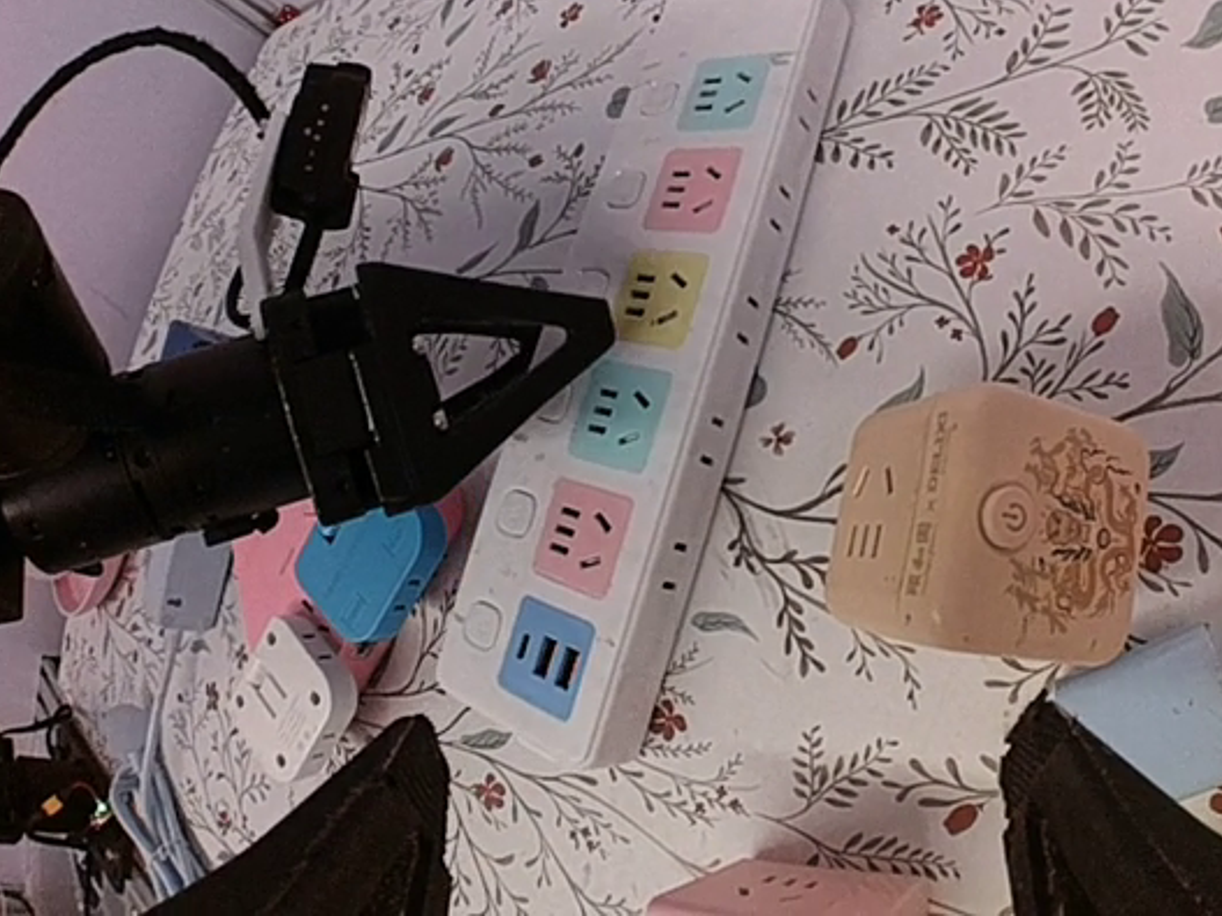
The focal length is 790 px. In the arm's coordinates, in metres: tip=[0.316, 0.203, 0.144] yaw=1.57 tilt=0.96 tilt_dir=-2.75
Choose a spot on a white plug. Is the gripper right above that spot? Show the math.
White plug: at (297, 689)
Spot straight below the gripper: (958, 707)
Error right in the image ~ -0.249 m
Error up in the image ~ -0.001 m
Image right, in the arm's axes = (cos(yaw), sin(yaw)) = (cos(1.57), sin(1.57)) = (0.001, 1.000)
Image up, in the arm's axes = (-sin(yaw), cos(yaw)) = (-1.000, 0.001)
Move = error right * image right + error up * image up = -0.249 * (0.001, 1.000) + (-0.001) * (-1.000, 0.001) = (0.001, -0.249) m
Goal = tip + move = (0.316, 0.203) + (0.001, -0.249) = (0.317, -0.046) m
Distance to move = sqrt(0.001**2 + (-0.249)**2) = 0.249 m
Lined up (within 0.02 m)? 0.249 >= 0.02, so no
